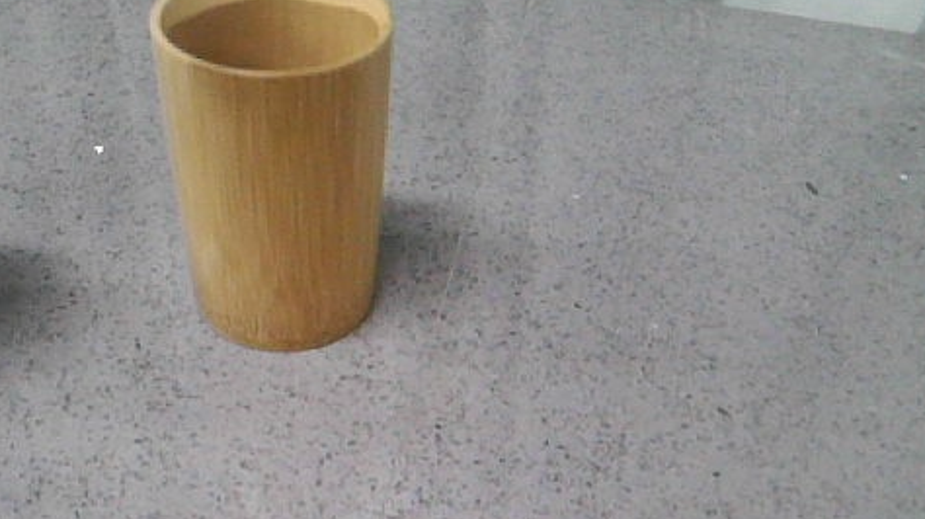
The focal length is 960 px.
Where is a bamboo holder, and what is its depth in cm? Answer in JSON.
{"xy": [274, 49], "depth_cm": 36.8}
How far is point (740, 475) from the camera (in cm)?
36.9
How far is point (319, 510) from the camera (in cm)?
34.8
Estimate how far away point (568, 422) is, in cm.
38.2
